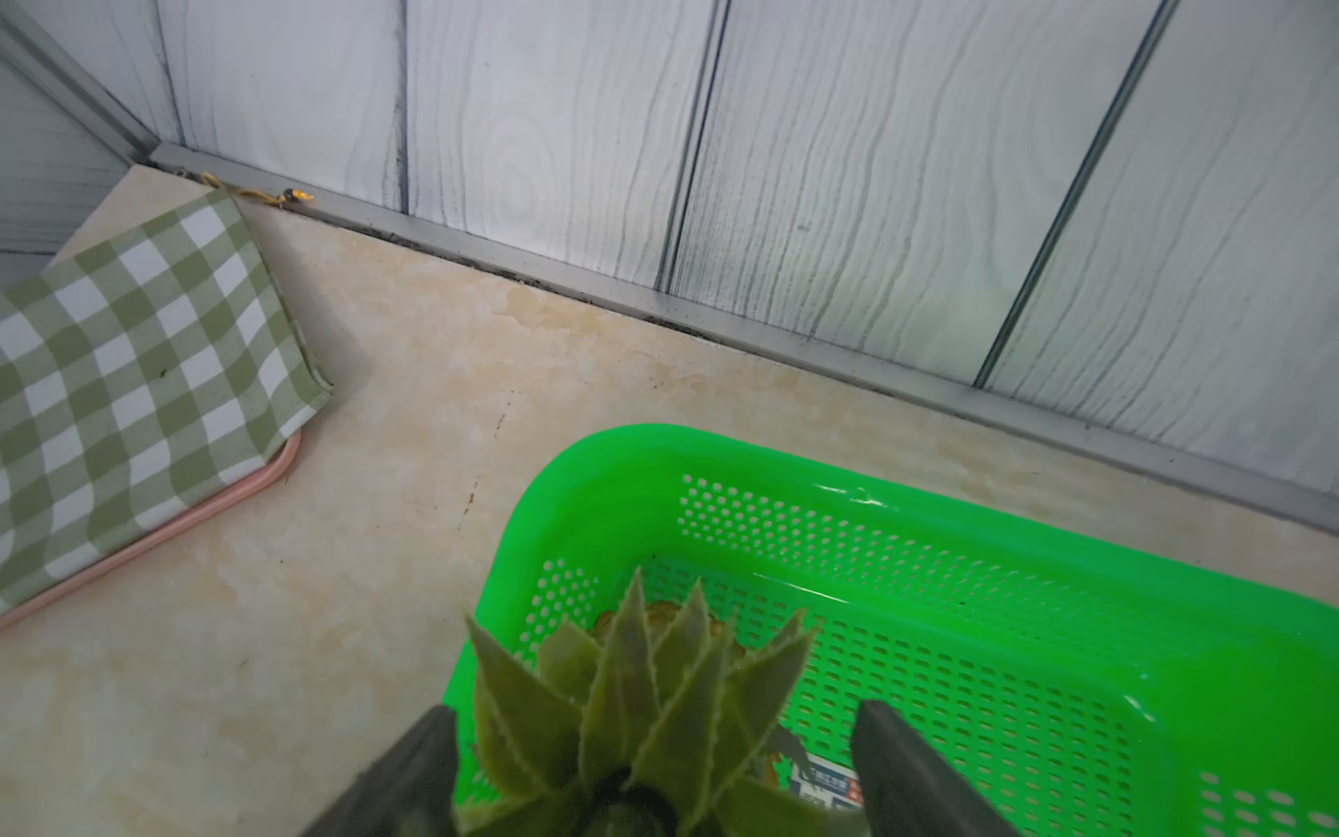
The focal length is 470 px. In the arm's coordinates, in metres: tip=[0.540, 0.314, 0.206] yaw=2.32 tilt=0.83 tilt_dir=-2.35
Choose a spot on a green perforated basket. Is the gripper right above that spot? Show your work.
Green perforated basket: at (1118, 684)
Spot straight below the gripper: (678, 666)
Gap right in the image ≈ 0.234 m
Gap up in the image ≈ -0.006 m
Image right, in the arm's axes = (cos(yaw), sin(yaw)) = (cos(2.32), sin(2.32)) = (-0.681, 0.732)
Image up, in the arm's axes = (-sin(yaw), cos(yaw)) = (-0.732, -0.681)
Move = gap right · image right + gap up · image up = 0.234 · (-0.681, 0.732) + (-0.006) · (-0.732, -0.681) = (-0.155, 0.175) m
Target = tip + move = (0.540, 0.314) + (-0.155, 0.175) = (0.385, 0.489) m
Length of the move = √((-0.155)² + 0.175²) = 0.234 m
Lined up (within 0.02 m)? 0.234 ≥ 0.02, so no
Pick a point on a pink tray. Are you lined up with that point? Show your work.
Pink tray: at (272, 472)
Spot straight below the gripper: (678, 666)
Gap right in the image ≈ -0.256 m
Gap up in the image ≈ 0.104 m
Image right, in the arm's axes = (cos(yaw), sin(yaw)) = (cos(2.32), sin(2.32)) = (-0.681, 0.732)
Image up, in the arm's axes = (-sin(yaw), cos(yaw)) = (-0.732, -0.681)
Move = gap right · image right + gap up · image up = -0.256 · (-0.681, 0.732) + 0.104 · (-0.732, -0.681) = (0.098, -0.258) m
Target = tip + move = (0.540, 0.314) + (0.098, -0.258) = (0.638, 0.056) m
Length of the move = √(0.098² + (-0.258)²) = 0.276 m
Lined up (within 0.02 m)? 0.276 ≥ 0.02, so no
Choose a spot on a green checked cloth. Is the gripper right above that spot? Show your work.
Green checked cloth: at (160, 385)
Spot straight below the gripper: (678, 666)
Gap right in the image ≈ -0.354 m
Gap up in the image ≈ 0.164 m
Image right, in the arm's axes = (cos(yaw), sin(yaw)) = (cos(2.32), sin(2.32)) = (-0.681, 0.732)
Image up, in the arm's axes = (-sin(yaw), cos(yaw)) = (-0.732, -0.681)
Move = gap right · image right + gap up · image up = -0.354 · (-0.681, 0.732) + 0.164 · (-0.732, -0.681) = (0.121, -0.371) m
Target = tip + move = (0.540, 0.314) + (0.121, -0.371) = (0.661, -0.057) m
Length of the move = √(0.121² + (-0.371)²) = 0.390 m
Lined up (within 0.02 m)? 0.390 ≥ 0.02, so no
